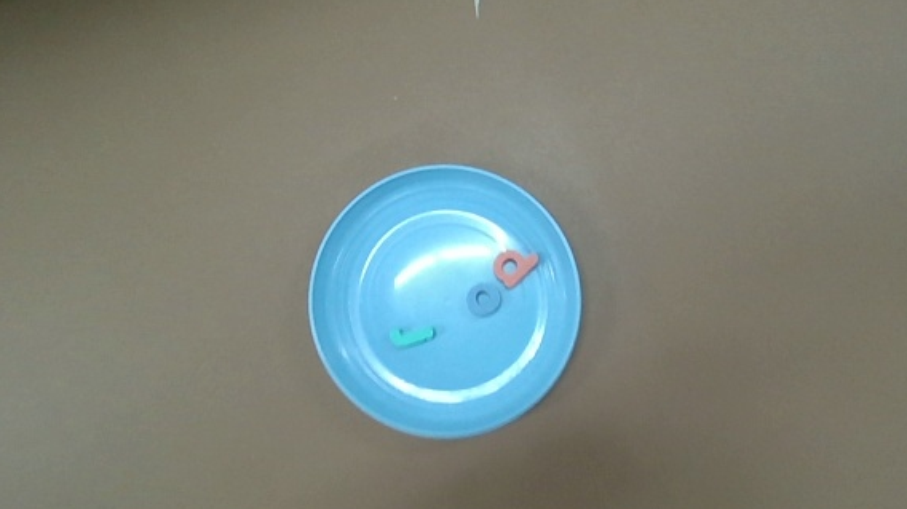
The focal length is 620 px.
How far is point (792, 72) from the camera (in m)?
0.460
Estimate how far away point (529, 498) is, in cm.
47.0
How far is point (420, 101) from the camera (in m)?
0.472
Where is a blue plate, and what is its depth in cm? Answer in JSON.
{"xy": [443, 351], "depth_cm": 46.3}
